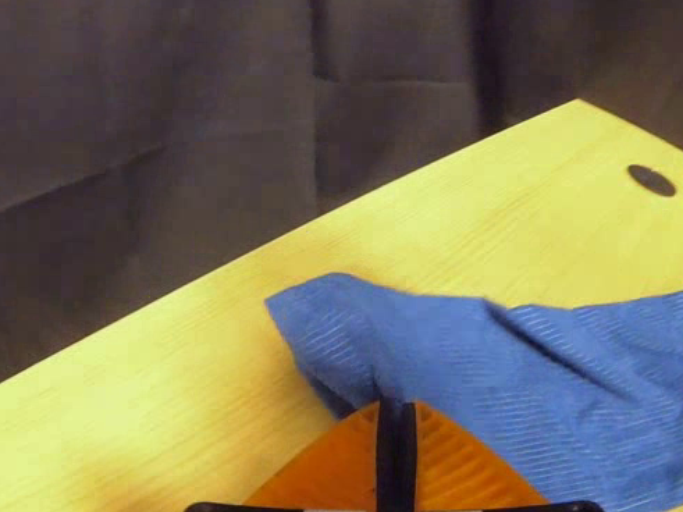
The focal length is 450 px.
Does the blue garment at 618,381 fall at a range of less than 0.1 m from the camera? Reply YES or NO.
NO
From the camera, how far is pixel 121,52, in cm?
41.4 cm
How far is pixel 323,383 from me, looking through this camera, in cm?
18.7 cm
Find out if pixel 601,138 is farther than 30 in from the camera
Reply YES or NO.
NO
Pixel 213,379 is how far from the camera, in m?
0.195 m
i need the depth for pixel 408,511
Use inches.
3.2 in
